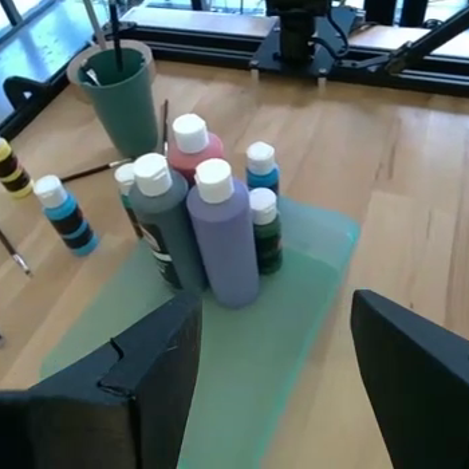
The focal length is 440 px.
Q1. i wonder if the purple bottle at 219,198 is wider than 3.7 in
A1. No.

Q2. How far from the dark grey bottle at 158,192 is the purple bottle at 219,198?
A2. Roughly 1.9 in.

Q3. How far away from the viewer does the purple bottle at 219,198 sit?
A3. Roughly 12.9 in.

